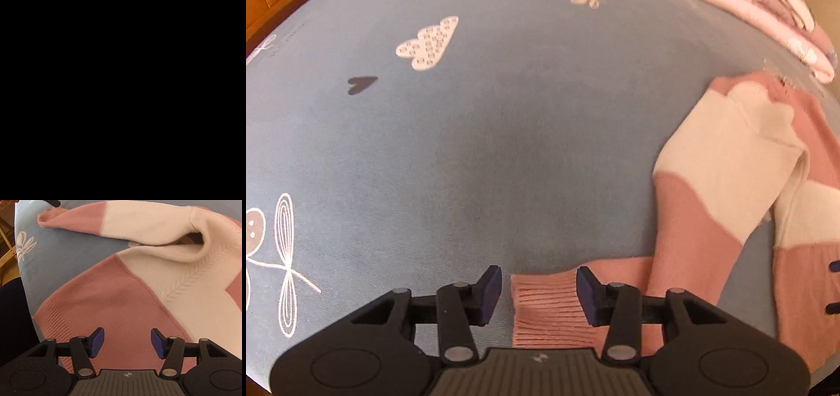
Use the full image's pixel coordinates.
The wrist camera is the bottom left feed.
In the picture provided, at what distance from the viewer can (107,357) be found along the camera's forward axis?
0.18m

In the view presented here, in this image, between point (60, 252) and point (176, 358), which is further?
point (60, 252)

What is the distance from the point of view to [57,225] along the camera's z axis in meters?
0.25

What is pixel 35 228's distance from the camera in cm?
28.2

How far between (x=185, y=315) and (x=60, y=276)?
209 millimetres

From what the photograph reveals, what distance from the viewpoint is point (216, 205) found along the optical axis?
269mm

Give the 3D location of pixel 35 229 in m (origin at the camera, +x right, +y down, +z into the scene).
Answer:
(-0.216, -0.169, 0.280)

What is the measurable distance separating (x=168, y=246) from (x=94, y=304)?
0.504ft

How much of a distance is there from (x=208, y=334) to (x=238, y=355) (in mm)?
72

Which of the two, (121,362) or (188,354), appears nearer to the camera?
(188,354)

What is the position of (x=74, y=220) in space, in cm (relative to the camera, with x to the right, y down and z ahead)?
(-9.4, -15.2, 24.2)

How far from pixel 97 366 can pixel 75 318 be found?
0.08 metres

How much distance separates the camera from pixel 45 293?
21.9 cm

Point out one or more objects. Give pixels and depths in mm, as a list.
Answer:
- sweater [152,285]: 208 mm

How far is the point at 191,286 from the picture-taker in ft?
0.66

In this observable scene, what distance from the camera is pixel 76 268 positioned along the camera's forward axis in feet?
0.76

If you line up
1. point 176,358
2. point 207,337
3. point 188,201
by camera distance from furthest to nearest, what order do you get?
point 188,201 → point 207,337 → point 176,358

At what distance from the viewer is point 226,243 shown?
0.21 metres
